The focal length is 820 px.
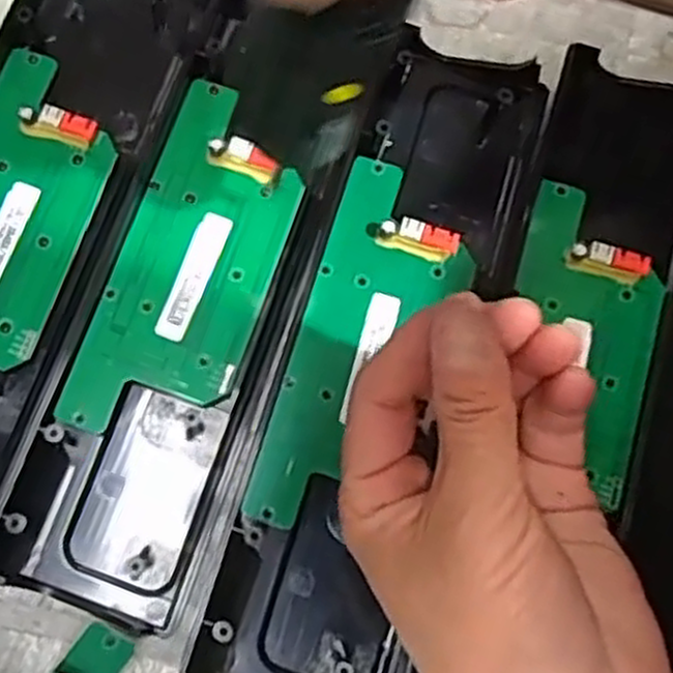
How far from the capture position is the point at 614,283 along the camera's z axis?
1.023 feet

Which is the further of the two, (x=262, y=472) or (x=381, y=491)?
(x=262, y=472)

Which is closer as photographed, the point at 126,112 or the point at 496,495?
the point at 496,495

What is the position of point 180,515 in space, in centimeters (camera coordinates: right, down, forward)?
(-5.5, 6.2, 28.5)

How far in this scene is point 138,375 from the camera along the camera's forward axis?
0.932 feet

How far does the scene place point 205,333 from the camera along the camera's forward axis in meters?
0.290

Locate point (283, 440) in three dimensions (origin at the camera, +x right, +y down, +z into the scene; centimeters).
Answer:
(-1.9, 3.6, 28.4)

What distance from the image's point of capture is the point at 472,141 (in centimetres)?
33.5

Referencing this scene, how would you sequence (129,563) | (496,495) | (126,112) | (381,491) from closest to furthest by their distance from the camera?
(496,495)
(381,491)
(129,563)
(126,112)

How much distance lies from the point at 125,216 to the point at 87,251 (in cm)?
1.9

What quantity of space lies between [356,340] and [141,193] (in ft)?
0.316

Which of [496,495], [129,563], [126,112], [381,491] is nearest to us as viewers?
[496,495]

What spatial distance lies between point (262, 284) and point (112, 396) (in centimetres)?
6.7

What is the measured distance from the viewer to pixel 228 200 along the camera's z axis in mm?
301

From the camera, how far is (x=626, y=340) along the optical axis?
30.6 cm

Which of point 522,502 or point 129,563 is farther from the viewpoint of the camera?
point 129,563

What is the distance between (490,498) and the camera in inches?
7.92

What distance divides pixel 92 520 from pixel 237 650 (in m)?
0.066

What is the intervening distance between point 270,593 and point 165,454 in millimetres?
60

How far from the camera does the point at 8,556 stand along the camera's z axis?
0.268m

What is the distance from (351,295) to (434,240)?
3.6 centimetres

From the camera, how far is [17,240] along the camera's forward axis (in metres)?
0.289

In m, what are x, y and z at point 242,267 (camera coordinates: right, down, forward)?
(-0.034, -0.025, 0.296)
